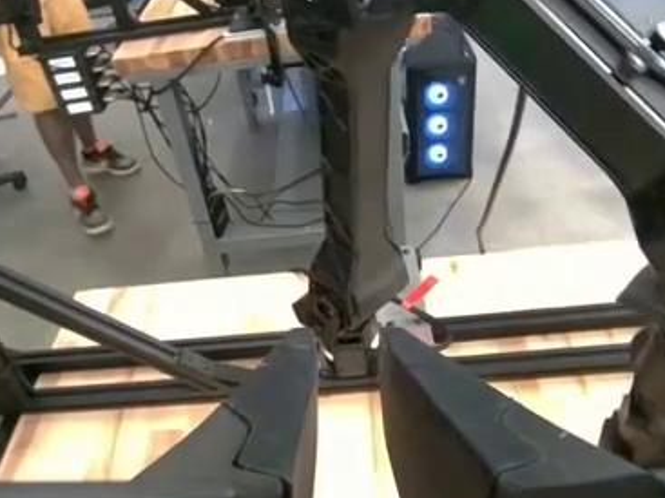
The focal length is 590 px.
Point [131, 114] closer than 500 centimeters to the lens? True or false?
true

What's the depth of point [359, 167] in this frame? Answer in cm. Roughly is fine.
42 centimeters

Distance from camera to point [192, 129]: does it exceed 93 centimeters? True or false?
true

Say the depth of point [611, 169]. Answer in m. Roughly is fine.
0.27 meters

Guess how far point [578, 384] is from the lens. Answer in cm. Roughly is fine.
57 centimeters

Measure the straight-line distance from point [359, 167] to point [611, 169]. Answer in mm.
184 millimeters

